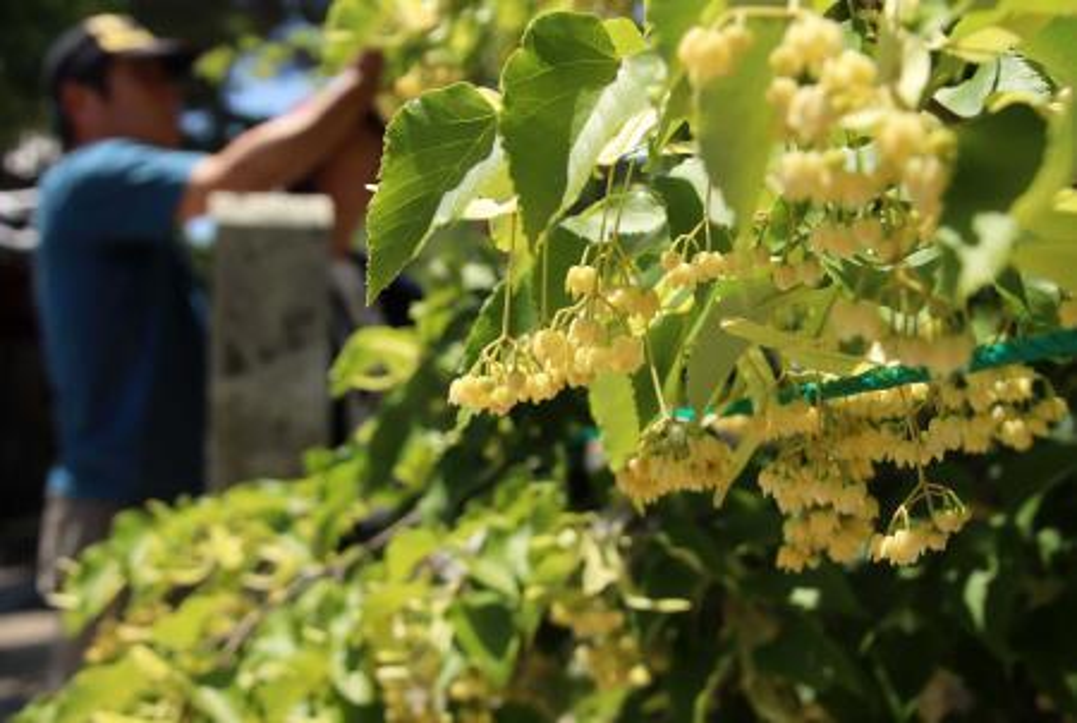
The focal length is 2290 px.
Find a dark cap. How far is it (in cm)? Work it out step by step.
Location: (104, 46)
Edges: (46, 56), (183, 44)
Size in the image = sqrt((183 - 46)^2 + (56 - 44)^2) = 138 px
Actual size: about 26.5 cm
Depth = focal length * actual size / size in the image = 2290 * 26.5 / 138 = 439.7 cm
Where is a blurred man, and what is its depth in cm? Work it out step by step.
Location: (147, 264)
Edges: (51, 590), (190, 58)
Size in the image = sqrt((190 - 51)^2 + (590 - 58)^2) = 550 px
Actual size: about 98.6 cm
Depth = focal length * actual size / size in the image = 2290 * 98.6 / 550 = 410.5 cm
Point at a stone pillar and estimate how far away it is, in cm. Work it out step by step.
Location: (269, 333)
Edges: (262, 477), (276, 195)
Size in the image = sqrt((276 - 262)^2 + (477 - 195)^2) = 282 px
Actual size: about 46.0 cm
Depth = focal length * actual size / size in the image = 2290 * 46.0 / 282 = 373.5 cm
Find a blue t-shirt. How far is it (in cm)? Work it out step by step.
Location: (123, 326)
Edges: (113, 140), (132, 499)
Size in the image = sqrt((132 - 113)^2 + (499 - 140)^2) = 360 px
Actual size: about 64.6 cm
Depth = focal length * actual size / size in the image = 2290 * 64.6 / 360 = 410.9 cm
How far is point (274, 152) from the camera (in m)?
3.848
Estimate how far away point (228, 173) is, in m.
3.868
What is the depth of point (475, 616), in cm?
266.9
